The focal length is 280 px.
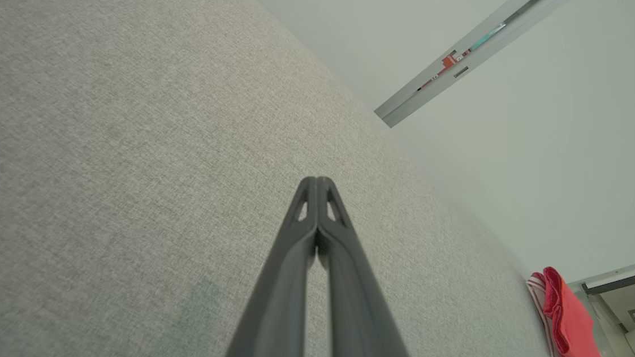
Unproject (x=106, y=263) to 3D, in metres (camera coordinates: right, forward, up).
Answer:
(-0.102, 0.128, -0.041)

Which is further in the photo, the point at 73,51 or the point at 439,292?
the point at 439,292

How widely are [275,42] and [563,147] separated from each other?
834mm

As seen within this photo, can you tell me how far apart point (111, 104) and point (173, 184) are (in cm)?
6.4

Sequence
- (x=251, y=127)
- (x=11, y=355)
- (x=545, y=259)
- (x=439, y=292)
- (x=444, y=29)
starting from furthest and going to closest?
(x=545, y=259) → (x=444, y=29) → (x=439, y=292) → (x=251, y=127) → (x=11, y=355)

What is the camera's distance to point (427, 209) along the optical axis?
375mm

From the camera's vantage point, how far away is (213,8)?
0.943 ft

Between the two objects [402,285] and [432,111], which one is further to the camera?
[432,111]

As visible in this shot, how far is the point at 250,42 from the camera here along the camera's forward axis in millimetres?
297

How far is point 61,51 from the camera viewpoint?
156 mm

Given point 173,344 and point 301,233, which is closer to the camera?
point 301,233

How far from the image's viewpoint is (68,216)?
4.94 inches

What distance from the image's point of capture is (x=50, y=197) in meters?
0.124

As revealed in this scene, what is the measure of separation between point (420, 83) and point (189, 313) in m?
0.737

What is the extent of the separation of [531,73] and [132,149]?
82.9cm

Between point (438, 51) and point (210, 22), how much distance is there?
581 millimetres

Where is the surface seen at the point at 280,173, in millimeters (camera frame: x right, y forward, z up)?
(-30, 223, 4)

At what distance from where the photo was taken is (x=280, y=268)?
0.065 m

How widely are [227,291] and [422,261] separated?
0.215 meters

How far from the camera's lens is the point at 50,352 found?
10.6 cm

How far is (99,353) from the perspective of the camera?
11.5 centimetres

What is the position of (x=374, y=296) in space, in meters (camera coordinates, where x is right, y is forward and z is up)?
(0.013, 0.062, -0.026)

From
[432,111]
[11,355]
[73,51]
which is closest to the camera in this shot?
[11,355]
